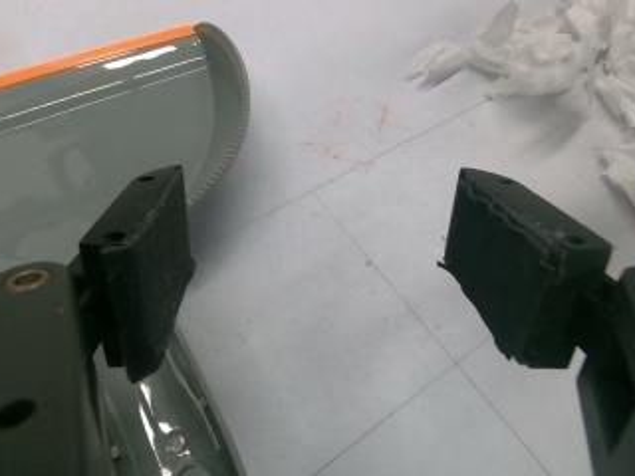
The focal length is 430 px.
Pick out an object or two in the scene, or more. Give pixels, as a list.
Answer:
- grey dustpan handle (161,417)

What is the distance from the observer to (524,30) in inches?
10.68

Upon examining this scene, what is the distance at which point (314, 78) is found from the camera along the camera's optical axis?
0.773 ft

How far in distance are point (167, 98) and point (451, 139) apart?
14.6cm

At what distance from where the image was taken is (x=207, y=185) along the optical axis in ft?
0.496

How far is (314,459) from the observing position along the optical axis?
0.140 meters

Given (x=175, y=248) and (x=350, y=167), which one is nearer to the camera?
(x=175, y=248)

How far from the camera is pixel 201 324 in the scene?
160 mm

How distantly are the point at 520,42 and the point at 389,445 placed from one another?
0.243 m

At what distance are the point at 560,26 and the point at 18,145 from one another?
314 mm

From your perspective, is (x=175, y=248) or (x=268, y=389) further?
(x=268, y=389)

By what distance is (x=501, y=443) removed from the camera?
0.489 ft

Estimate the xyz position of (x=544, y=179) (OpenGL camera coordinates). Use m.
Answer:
(0.108, 0.028, -0.211)

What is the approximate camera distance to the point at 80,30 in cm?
23.9

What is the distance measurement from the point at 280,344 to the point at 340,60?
166mm

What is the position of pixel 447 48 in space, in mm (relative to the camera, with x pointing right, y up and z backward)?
(76, 111, -256)

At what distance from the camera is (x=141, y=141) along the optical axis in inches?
7.92

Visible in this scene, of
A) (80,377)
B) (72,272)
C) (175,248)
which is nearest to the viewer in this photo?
(80,377)
